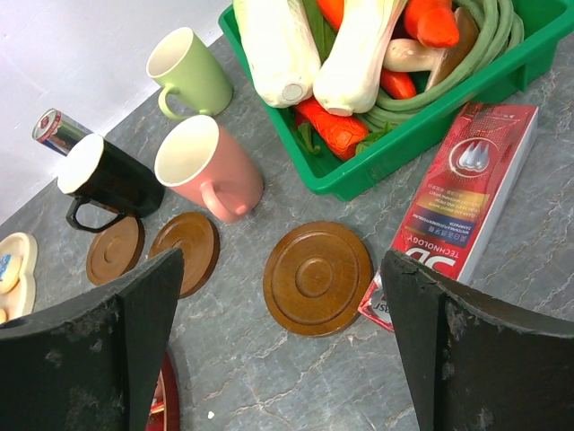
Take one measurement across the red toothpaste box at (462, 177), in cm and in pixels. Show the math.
True size ≈ 5.9 cm
Opposite edges: (432, 163), (507, 198)
Size in the image = √((507 − 432)² + (198 − 163)²) = 83 px
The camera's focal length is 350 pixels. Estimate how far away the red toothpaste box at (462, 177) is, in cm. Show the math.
Depth = focal length × true size ÷ size in the image = 350 × 5.9 ÷ 83 = 24.9 cm
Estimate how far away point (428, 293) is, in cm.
10.3
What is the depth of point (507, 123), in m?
0.263
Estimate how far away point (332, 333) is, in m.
0.304
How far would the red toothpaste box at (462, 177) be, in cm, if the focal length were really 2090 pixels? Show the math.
Depth = focal length × true size ÷ size in the image = 2090 × 5.9 ÷ 83 = 148.6 cm
